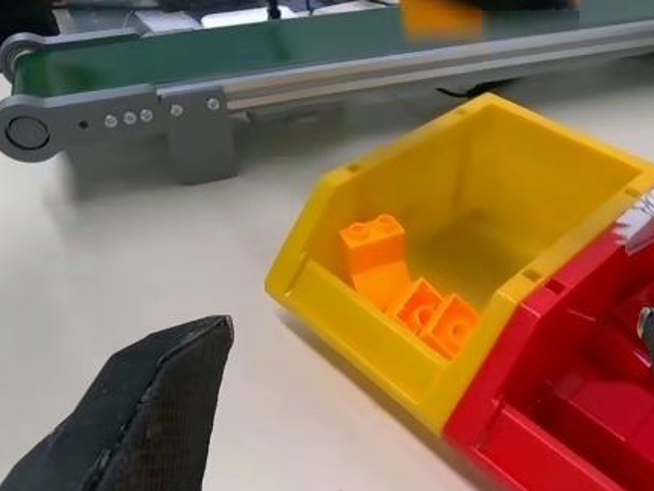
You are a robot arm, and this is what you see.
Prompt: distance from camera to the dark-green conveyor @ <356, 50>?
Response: About 42.6 cm from the camera.

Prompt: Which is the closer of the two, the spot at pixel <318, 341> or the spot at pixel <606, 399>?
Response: The spot at pixel <606, 399> is nearer.

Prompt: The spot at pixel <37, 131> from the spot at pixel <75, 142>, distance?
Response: It comes to 2.1 cm.

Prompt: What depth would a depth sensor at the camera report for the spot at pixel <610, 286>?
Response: Approximately 26.7 cm.

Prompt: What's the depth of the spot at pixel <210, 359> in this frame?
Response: 9.2 cm, roughly.

